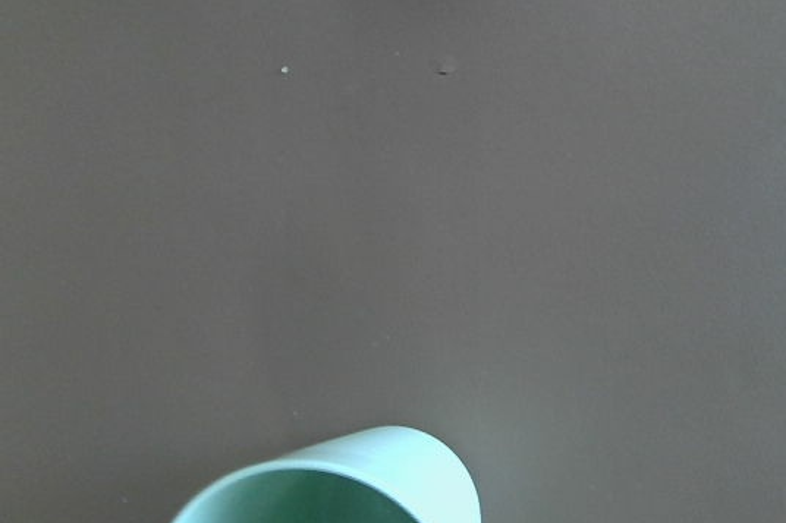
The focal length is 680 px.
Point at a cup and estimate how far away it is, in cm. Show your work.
Location: (370, 507)
Opposite edges: (186, 505), (478, 505)
Apparent span = 478 - 186 = 292 px
Real span ≈ 8.9 cm
Distance = focal length · real span / apparent span = 680 · 8.9 / 292 = 20.7 cm
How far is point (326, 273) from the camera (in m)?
0.237
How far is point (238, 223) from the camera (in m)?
0.242
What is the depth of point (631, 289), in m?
0.223
